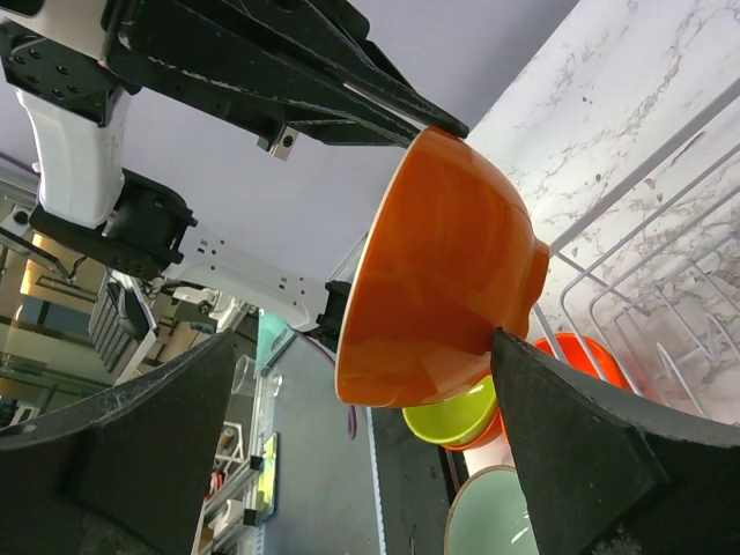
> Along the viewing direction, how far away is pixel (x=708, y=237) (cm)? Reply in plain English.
Pixel (x=708, y=237) lies at roughly 35.7 centimetres from the camera.
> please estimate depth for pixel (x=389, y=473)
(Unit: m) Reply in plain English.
Relative to the camera, pixel (x=389, y=473) sits at a depth of 0.578 metres.
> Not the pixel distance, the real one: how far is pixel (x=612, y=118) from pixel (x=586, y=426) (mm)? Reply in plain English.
distance from pixel (x=612, y=118) to pixel (x=586, y=426) is roughly 507 millimetres
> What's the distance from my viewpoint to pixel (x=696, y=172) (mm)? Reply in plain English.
In this image, the depth of pixel (x=696, y=172) is roughly 386 millimetres.
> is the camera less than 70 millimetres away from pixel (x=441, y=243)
No
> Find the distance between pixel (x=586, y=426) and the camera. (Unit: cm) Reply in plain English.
The distance from the camera to pixel (x=586, y=426) is 8.4 centimetres.
